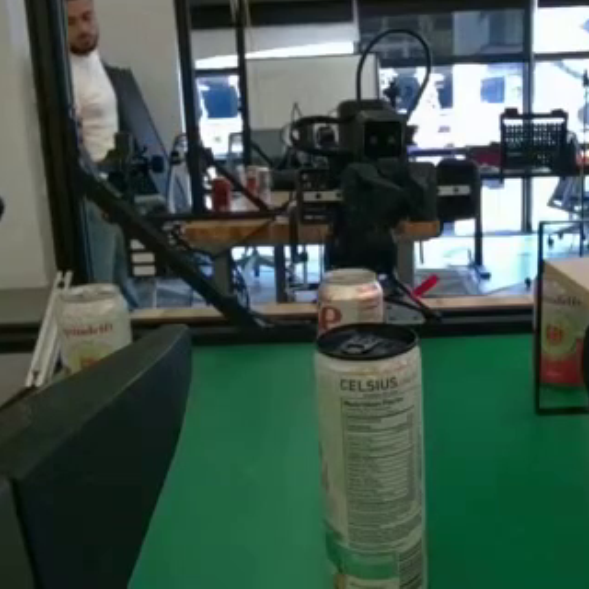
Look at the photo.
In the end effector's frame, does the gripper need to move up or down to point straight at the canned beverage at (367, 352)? down
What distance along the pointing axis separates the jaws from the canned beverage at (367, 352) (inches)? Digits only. 5.9
